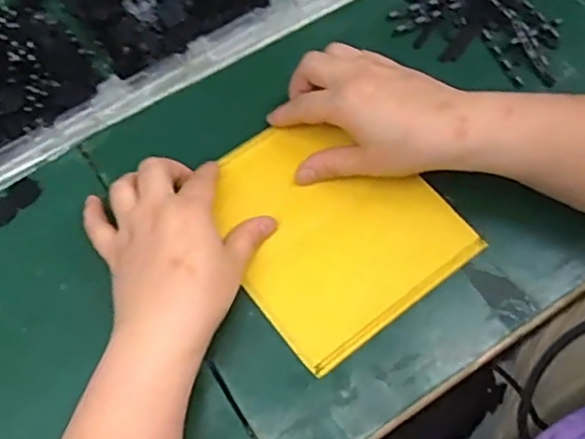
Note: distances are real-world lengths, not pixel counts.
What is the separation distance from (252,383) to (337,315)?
7.2cm

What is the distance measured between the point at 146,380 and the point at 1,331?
13.9 centimetres

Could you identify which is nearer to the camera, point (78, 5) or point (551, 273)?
point (551, 273)

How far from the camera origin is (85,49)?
0.492 meters

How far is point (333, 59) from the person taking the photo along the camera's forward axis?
0.433 metres

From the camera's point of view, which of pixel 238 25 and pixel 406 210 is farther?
pixel 238 25

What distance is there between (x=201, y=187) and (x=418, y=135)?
5.82 inches

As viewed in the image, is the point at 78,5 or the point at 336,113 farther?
the point at 78,5

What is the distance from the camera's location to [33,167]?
1.529ft

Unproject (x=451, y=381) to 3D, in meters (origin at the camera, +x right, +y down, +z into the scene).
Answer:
(0.102, 0.104, 0.392)

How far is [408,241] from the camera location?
43.2cm

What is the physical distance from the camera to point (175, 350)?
34.5 centimetres

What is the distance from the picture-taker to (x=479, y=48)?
0.500 metres

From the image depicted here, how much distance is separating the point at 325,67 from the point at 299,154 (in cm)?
6.8

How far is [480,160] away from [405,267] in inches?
3.46

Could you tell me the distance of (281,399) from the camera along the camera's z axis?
39.1 cm

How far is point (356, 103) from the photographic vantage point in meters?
0.402

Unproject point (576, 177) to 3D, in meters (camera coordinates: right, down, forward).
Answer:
(0.183, -0.027, 0.393)

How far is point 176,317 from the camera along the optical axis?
1.144 feet

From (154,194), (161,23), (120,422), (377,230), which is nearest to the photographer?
(120,422)

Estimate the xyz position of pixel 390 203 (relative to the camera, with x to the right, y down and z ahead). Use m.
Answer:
(0.071, -0.012, 0.442)

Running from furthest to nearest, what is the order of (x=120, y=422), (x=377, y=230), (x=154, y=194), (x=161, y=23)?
(x=161, y=23)
(x=377, y=230)
(x=154, y=194)
(x=120, y=422)

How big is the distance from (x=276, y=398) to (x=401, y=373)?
0.270 feet
